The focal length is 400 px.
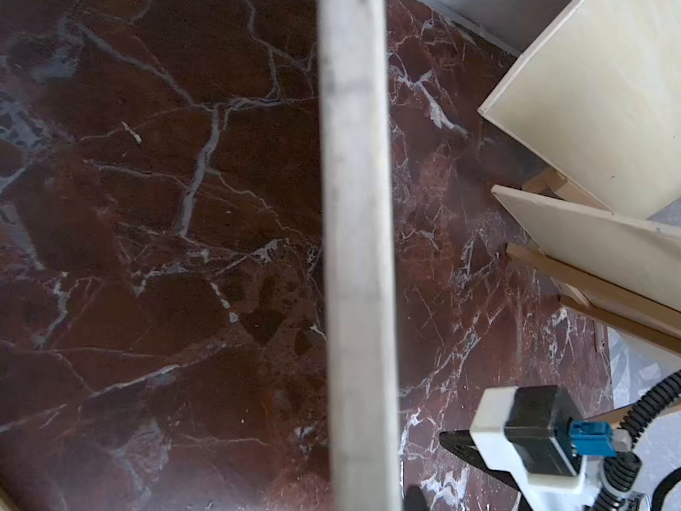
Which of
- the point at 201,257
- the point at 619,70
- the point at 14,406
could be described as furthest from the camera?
the point at 619,70

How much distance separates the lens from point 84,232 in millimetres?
222

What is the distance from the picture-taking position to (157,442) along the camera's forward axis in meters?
0.230

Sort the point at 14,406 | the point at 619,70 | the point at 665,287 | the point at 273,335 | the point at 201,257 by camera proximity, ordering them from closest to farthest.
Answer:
the point at 14,406
the point at 201,257
the point at 273,335
the point at 665,287
the point at 619,70

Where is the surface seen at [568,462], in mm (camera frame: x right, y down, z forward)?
(105, 89, 172)

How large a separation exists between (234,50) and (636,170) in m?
0.503

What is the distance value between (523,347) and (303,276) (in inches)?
12.89

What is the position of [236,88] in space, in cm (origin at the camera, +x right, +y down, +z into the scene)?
(-6.6, -10.1, 27.9)

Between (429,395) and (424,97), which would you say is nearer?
(429,395)

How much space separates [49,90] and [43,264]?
0.265 ft

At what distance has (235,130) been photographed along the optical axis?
0.277m

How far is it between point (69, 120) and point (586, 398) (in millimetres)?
695

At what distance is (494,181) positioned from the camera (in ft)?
1.529

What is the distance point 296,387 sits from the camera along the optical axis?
0.935 ft

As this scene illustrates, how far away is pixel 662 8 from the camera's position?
0.320 m

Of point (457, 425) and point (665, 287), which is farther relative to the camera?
point (457, 425)

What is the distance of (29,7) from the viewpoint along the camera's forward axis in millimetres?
218

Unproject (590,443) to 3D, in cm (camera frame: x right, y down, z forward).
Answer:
(11.6, 8.2, 17.3)

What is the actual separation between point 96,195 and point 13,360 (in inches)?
3.23

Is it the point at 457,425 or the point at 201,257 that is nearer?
the point at 201,257

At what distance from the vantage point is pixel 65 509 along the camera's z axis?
205 millimetres

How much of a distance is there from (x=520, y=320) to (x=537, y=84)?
257 mm

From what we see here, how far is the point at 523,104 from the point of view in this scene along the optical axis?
14.58 inches
